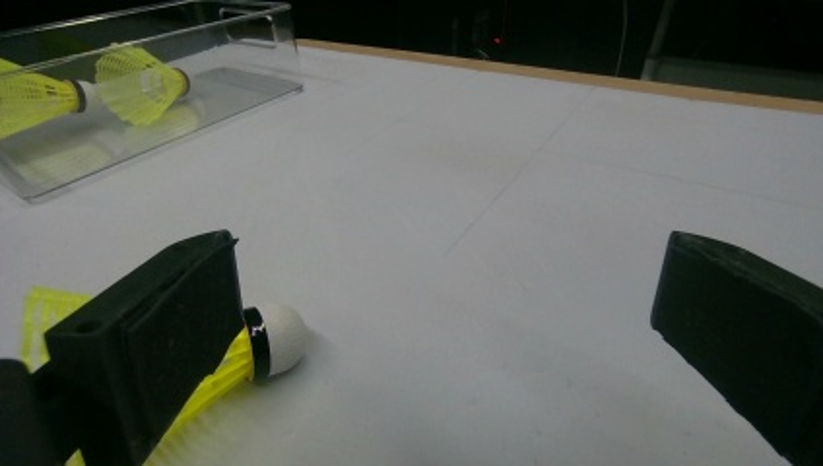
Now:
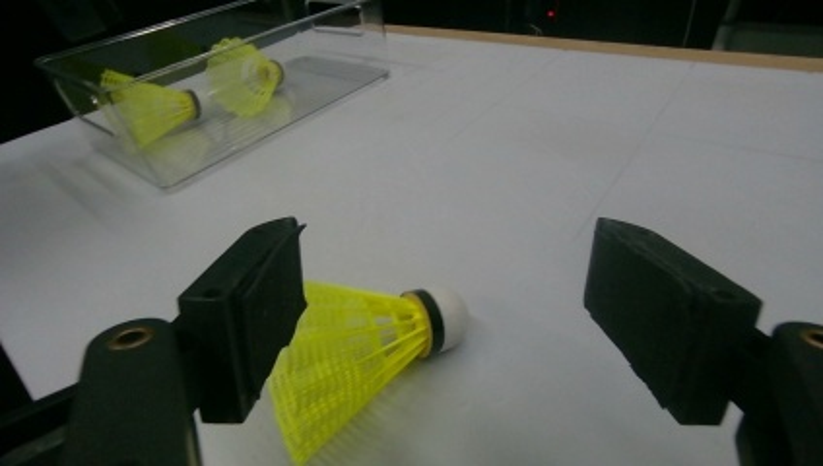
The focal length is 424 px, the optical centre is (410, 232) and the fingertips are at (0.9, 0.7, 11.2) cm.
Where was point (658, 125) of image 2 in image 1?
[550, 144]
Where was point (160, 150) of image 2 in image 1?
[33, 158]
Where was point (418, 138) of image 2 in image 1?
[315, 151]
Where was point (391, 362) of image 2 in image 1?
[206, 389]
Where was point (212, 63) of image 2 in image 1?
[104, 66]
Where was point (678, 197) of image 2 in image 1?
[555, 213]
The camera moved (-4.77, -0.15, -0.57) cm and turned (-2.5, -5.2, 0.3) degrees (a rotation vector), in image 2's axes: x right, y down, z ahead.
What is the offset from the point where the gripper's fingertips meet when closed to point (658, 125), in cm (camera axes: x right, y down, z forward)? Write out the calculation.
Same point in image 1: (550, 144)
Lens distortion: small
With the camera's turn undone = (550, 144) rotated by (2.5, 5.2, -0.3) degrees = (595, 120)
Shift in x = 595 - 658 = -63 px
Pixels from centre = 595 - 410 = 185 px
Depth = (focal length · move right - pixels from centre · move ahead) / shift = (424 · (-4.77) - 185 · (-0.57)) / (-63) = (-2022.48 - (-105.45)) / (-63) = -1917.03 / (-63) = 30.4 cm
Right of the camera ≈ 18.0 cm
Down from the camera ≈ -7.8 cm
Offset = (right, down, depth) - fingertips = (18.0, -7.8, 30.4) - (0.9, 0.7, 11.2) = (17.1, -8.5, 19.2) cm
Would the fingertips close on that exact spot? no
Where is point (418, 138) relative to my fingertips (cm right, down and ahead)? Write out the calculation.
Same point in image 1: (315, 151)
Lens distortion: small
With the camera's turn undone = (315, 151) rotated by (2.5, 5.2, -0.3) degrees = (354, 134)
Shift in x = 354 - 418 = -64 px
Pixels from centre = 354 - 410 = -56 px
Depth = (focal length · move right - pixels from centre · move ahead) / shift = (424 · (-4.77) - (-56) · (-0.57)) / (-64) = (-2022.48 - 31.92) / (-64) = -2054.4 / (-64) = 32.1 cm
Right of the camera = (x - centre x) · depth / focal length = (418 - 410) · 32.1 / 424 = 0.6 cm
Down from the camera = (y - centre y) · depth / focal length = (138 - 232) · 32.1 / 424 = -7.1 cm
Offset = (right, down, depth) - fingertips = (0.6, -7.1, 32.1) - (0.9, 0.7, 11.2) = (-0.3, -7.8, 20.9) cm
Would the fingertips close on that exact spot? no
